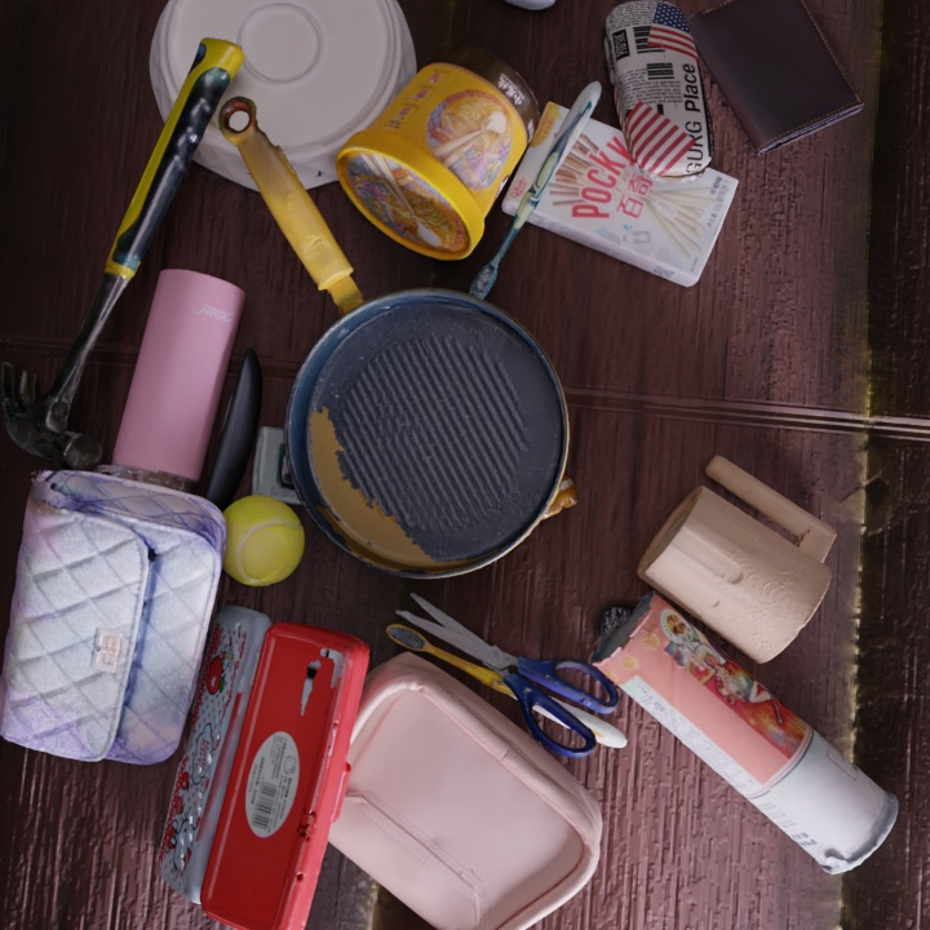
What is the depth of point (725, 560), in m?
0.800
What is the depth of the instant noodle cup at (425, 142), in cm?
85.7
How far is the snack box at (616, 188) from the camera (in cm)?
89.3
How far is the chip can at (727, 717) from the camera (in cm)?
82.7
